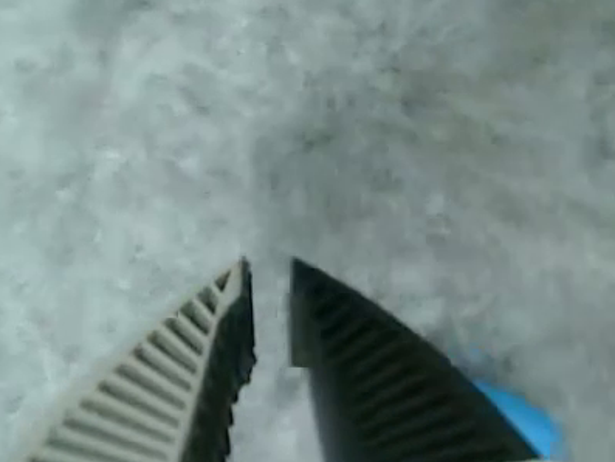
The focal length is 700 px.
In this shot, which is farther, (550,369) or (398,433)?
(550,369)

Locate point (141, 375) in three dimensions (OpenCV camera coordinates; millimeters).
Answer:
(-23, 20, 99)

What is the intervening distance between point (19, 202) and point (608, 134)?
10.7cm

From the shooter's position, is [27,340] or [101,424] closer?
[101,424]

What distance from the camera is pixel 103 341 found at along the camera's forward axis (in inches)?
5.57

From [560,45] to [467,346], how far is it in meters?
0.060

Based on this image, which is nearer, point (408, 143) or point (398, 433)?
point (398, 433)

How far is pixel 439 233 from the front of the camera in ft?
0.434

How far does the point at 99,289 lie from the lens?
0.137 meters

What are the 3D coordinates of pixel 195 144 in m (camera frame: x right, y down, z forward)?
(-0.020, -0.015, 0.126)

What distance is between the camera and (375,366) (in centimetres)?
10.2

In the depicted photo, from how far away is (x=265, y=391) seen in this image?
0.478ft

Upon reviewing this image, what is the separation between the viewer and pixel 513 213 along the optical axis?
131mm

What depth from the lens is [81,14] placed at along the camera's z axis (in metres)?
0.118

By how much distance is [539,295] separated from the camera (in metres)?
0.137

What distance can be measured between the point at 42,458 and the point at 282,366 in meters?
0.063

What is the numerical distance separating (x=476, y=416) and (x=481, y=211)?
0.049 meters
